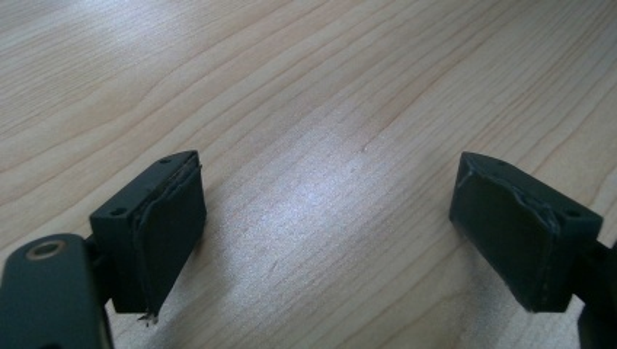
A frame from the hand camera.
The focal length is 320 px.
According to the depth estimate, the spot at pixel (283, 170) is 11.1 centimeters from the camera.
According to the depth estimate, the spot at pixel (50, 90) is 12.3 centimeters from the camera.
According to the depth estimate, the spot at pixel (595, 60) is 13.5 centimeters from the camera.
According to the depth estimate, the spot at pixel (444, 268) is 9.9 centimeters from the camera.
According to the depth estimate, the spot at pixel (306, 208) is 10.5 centimeters from the camera.
